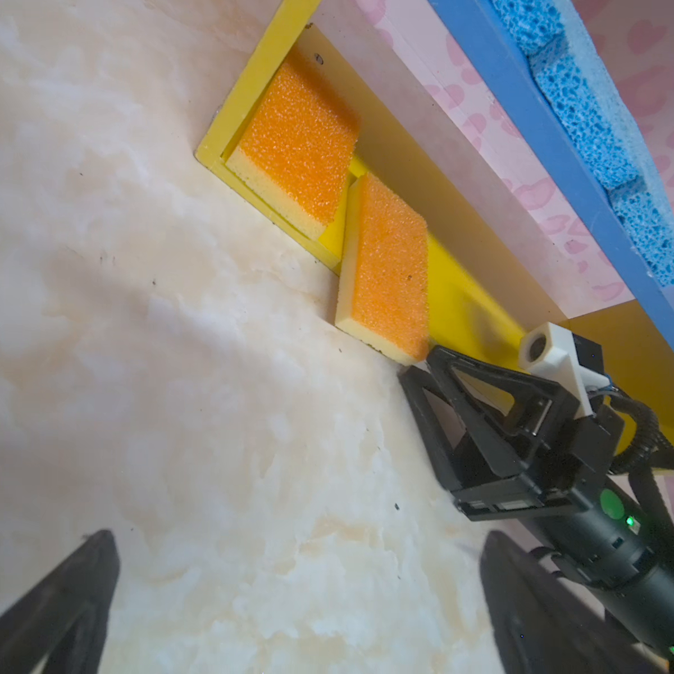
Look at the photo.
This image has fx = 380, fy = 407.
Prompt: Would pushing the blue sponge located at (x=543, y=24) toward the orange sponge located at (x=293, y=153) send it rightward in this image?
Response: no

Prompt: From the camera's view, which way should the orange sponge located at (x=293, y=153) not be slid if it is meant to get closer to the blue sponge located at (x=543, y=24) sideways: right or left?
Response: left

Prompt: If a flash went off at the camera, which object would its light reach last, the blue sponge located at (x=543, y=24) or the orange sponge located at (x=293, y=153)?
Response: the orange sponge

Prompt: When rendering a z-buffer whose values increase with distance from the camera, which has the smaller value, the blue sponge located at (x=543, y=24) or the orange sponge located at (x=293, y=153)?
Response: the blue sponge

